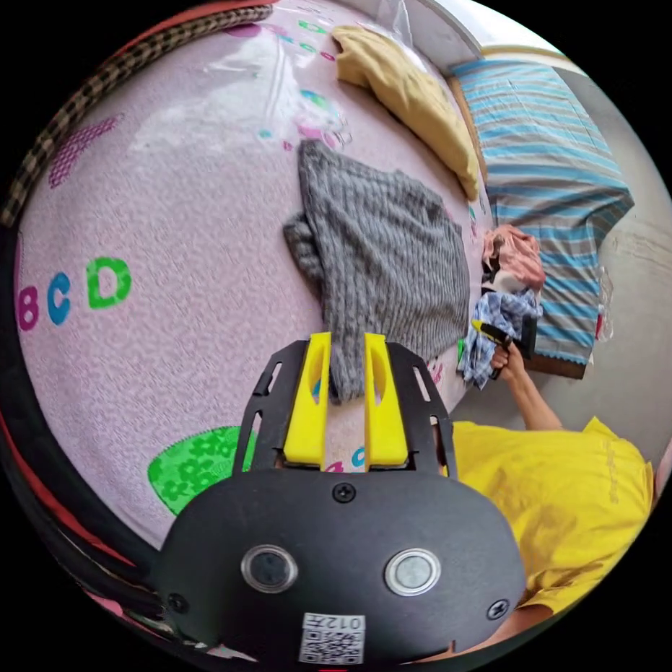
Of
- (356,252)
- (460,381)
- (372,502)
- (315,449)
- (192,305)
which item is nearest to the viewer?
(372,502)

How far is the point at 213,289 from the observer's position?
0.141m

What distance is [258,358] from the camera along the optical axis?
17.1 cm

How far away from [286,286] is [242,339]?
0.061m

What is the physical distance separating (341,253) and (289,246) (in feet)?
0.170

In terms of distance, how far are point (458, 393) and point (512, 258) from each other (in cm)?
53.5

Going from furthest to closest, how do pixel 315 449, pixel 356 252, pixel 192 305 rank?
1. pixel 356 252
2. pixel 192 305
3. pixel 315 449

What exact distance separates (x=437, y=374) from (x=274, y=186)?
44.1 cm

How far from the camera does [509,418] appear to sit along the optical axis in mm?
1236

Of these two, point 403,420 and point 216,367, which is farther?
point 216,367

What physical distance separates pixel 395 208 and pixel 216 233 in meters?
0.222

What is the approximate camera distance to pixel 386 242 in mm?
227

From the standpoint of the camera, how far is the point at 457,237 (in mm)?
373

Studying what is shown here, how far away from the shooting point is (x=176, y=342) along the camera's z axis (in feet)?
0.414

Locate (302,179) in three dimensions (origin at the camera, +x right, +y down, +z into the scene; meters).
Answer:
(-0.033, -0.157, 0.167)

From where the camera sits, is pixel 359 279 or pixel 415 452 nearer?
pixel 415 452

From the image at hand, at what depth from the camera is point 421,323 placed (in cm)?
30.9

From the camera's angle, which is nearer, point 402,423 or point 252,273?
point 402,423

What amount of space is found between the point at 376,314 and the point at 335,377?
0.087 meters

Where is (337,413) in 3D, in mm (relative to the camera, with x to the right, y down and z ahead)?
(2, 95, 240)

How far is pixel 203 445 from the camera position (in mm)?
142

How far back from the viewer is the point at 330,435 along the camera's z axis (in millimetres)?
238

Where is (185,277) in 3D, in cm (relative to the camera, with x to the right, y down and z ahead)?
(-11.3, -4.4, 12.6)
